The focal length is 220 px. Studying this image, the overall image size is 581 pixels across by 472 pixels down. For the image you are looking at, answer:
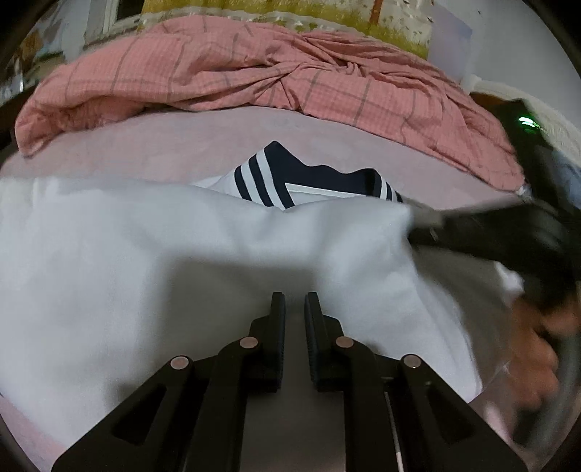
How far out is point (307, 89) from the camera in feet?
1.269

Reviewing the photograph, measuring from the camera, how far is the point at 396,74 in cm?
45.1

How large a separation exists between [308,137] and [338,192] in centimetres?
13.6

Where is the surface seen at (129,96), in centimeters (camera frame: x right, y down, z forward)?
(-28.3, -25.8, 25.6)

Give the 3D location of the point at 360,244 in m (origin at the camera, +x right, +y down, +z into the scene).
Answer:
(0.050, 0.002, 0.153)

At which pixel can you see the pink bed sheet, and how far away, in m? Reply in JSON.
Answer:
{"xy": [182, 145], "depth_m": 0.238}

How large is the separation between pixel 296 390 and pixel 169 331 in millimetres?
75

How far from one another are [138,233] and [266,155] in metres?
0.120

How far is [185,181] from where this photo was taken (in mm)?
190

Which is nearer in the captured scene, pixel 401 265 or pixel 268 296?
pixel 268 296

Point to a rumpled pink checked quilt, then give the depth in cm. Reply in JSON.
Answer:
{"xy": [291, 80], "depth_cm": 38.2}

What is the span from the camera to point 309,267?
14.4 centimetres

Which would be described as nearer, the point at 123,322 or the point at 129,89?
the point at 123,322

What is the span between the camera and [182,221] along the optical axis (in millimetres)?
132

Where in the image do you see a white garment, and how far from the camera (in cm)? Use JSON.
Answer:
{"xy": [153, 254], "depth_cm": 11.8}

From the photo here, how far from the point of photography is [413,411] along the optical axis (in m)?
0.045

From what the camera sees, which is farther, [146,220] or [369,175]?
[369,175]

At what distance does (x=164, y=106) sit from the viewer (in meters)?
0.333

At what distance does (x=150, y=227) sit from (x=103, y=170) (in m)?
0.174

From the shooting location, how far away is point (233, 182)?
6.91 inches
